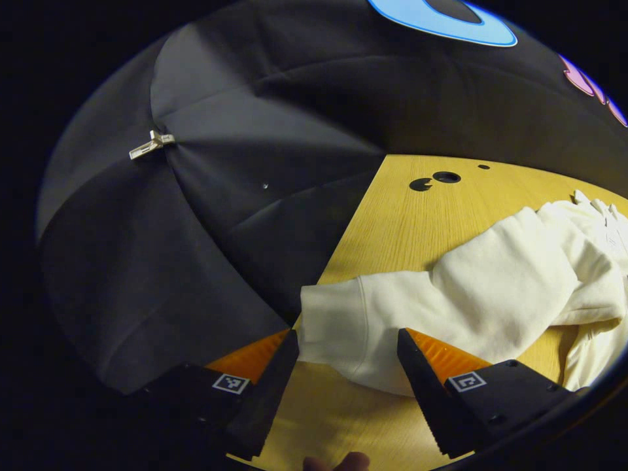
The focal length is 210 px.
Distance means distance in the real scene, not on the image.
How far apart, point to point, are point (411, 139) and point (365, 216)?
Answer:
11.1 inches
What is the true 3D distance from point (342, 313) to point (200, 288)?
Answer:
14.9 inches
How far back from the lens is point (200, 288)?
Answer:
16.2 inches
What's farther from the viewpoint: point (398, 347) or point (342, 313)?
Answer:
point (342, 313)
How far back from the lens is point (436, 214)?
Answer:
9.8 inches
